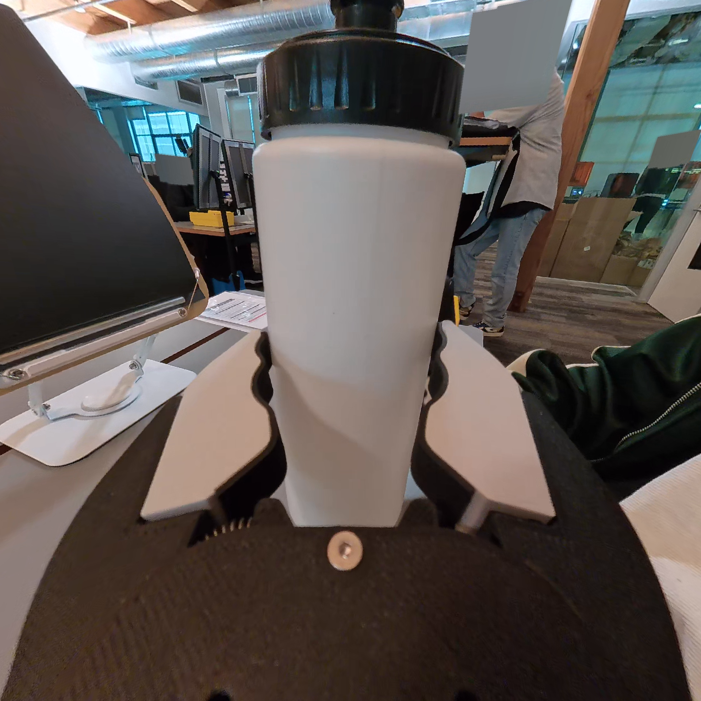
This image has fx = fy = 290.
[request] Tell me the distance from the viewpoint to the surface at 549,156.
(1) 2.59 metres (2) 4.10 metres (3) 1.64 metres (4) 1.03 metres
[reply] 3
[request] Along the viewing direction, how far away is the surface at 611,246?
(1) 5.17 metres (2) 7.51 metres (3) 3.56 metres (4) 2.45 metres
[reply] 3
[request] Let me know how far beyond the surface at 441,184 the surface at 634,23 sits along the viewing direction.
(1) 5.51 metres (2) 3.33 metres
[reply] 2
